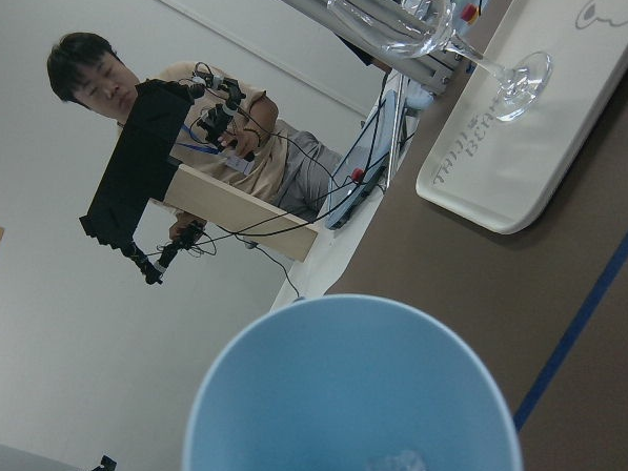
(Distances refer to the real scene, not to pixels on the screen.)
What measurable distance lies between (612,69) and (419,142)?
0.993 ft

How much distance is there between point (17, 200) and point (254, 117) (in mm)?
1387

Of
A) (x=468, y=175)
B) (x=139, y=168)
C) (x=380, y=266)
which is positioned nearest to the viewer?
(x=468, y=175)

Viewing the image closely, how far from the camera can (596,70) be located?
370mm

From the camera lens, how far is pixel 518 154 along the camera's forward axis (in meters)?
0.421

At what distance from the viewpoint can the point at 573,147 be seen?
13.62 inches

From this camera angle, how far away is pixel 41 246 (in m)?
2.347

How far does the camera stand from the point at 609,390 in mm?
258

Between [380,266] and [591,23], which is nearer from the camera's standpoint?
[591,23]

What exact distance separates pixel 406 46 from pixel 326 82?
2093mm

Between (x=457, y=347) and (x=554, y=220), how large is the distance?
8.54 inches

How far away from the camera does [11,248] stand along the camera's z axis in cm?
232.2

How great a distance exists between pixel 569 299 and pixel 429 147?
325 millimetres

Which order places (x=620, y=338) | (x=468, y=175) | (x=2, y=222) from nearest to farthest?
(x=620, y=338) → (x=468, y=175) → (x=2, y=222)

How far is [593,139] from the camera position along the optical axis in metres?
0.345

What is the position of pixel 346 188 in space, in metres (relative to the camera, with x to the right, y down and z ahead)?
(0.074, -0.106, 1.106)

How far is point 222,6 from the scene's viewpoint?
226.0cm

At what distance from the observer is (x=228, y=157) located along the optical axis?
1.550 m

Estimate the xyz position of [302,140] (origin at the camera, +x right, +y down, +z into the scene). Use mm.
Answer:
(-38, -315, 1616)

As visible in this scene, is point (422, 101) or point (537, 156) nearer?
point (537, 156)

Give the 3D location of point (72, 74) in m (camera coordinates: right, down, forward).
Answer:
(-0.744, -0.497, 1.497)

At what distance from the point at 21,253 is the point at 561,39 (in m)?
2.514
